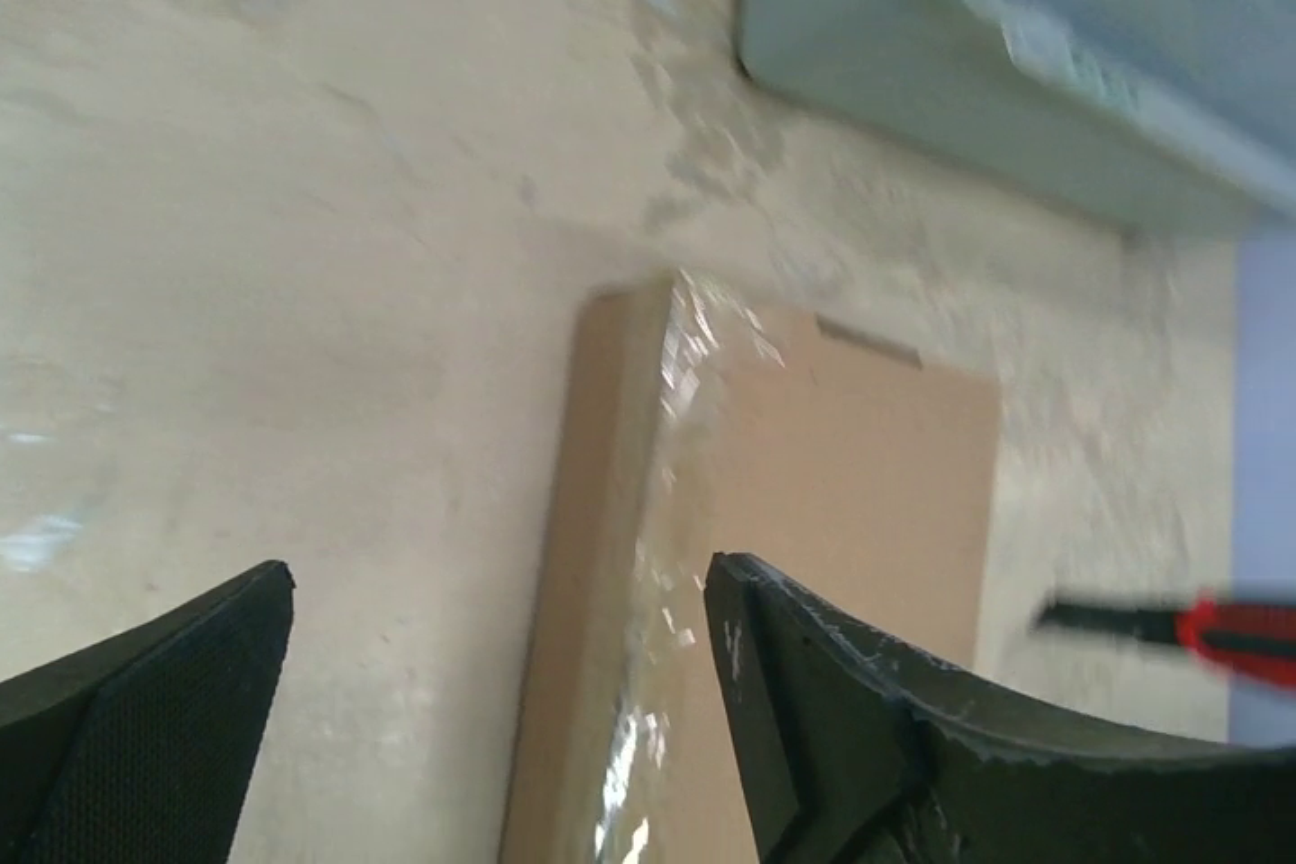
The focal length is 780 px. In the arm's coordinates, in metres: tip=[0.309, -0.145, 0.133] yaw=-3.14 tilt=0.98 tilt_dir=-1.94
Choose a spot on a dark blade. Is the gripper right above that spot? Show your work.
Dark blade: at (1147, 625)
Going straight down, the gripper lands at: (346, 526)
Offset right in the image ~ 0.249 m
Offset up in the image ~ -0.033 m
Image right, in the arm's axes = (cos(yaw), sin(yaw)) = (cos(-3.14), sin(-3.14)) = (-1.000, -0.002)
Image up, in the arm's axes = (-sin(yaw), cos(yaw)) = (0.002, -1.000)
Move = offset right * image right + offset up * image up = 0.249 * (-1.000, -0.002) + (-0.033) * (0.002, -1.000) = (-0.249, 0.033) m
Target = tip + move = (0.309, -0.145) + (-0.249, 0.033) = (0.060, -0.112) m
Length of the move = sqrt((-0.249)**2 + 0.033**2) = 0.251 m
Lined up (within 0.02 m)? 0.251 >= 0.02, so no
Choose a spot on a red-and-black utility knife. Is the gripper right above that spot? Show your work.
Red-and-black utility knife: at (1242, 638)
Going straight down, the gripper lands at: (346, 526)
Offset right in the image ~ 0.254 m
Offset up in the image ~ -0.034 m
Image right, in the arm's axes = (cos(yaw), sin(yaw)) = (cos(-3.14), sin(-3.14)) = (-1.000, -0.002)
Image up, in the arm's axes = (-sin(yaw), cos(yaw)) = (0.002, -1.000)
Move = offset right * image right + offset up * image up = 0.254 * (-1.000, -0.002) + (-0.034) * (0.002, -1.000) = (-0.254, 0.033) m
Target = tip + move = (0.309, -0.145) + (-0.254, 0.033) = (0.055, -0.112) m
Length of the move = sqrt((-0.254)**2 + 0.033**2) = 0.256 m
Lined up (within 0.02 m)? 0.256 >= 0.02, so no
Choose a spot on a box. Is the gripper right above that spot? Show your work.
Box: at (771, 436)
Going straight down, the gripper lands at: (346, 526)
Offset right in the image ~ 0.125 m
Offset up in the image ~ 0.031 m
Image right, in the arm's axes = (cos(yaw), sin(yaw)) = (cos(-3.14), sin(-3.14)) = (-1.000, -0.002)
Image up, in the arm's axes = (-sin(yaw), cos(yaw)) = (0.002, -1.000)
Move = offset right * image right + offset up * image up = 0.125 * (-1.000, -0.002) + 0.031 * (0.002, -1.000) = (-0.125, -0.031) m
Target = tip + move = (0.309, -0.145) + (-0.125, -0.031) = (0.184, -0.176) m
Length of the move = sqrt((-0.125)**2 + (-0.031)**2) = 0.129 m
Lined up (within 0.02 m)? 0.129 >= 0.02, so no
